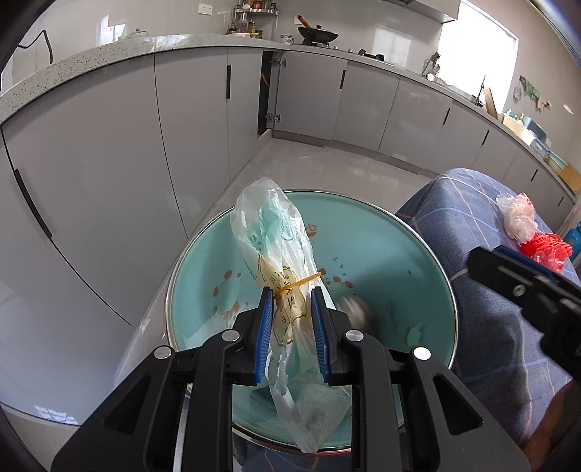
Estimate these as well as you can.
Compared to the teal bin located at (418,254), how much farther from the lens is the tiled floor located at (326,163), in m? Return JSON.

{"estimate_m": 1.32}

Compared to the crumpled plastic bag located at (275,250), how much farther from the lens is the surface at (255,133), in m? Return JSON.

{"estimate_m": 1.10}

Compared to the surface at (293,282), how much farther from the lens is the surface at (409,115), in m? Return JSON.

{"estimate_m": 1.17}

